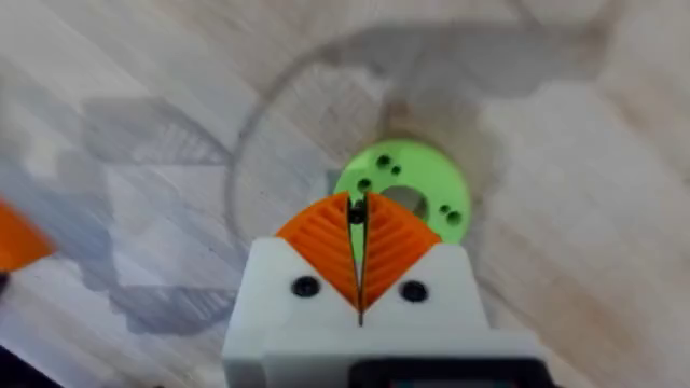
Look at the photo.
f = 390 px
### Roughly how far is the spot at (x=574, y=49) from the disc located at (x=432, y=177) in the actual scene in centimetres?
11.2

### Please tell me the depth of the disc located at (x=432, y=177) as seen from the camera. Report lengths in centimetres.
24.3

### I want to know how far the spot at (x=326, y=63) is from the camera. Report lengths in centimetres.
24.5

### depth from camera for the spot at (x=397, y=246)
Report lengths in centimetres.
16.4

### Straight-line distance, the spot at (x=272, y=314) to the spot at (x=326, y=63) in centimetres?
16.8

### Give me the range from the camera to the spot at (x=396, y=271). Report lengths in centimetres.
15.3

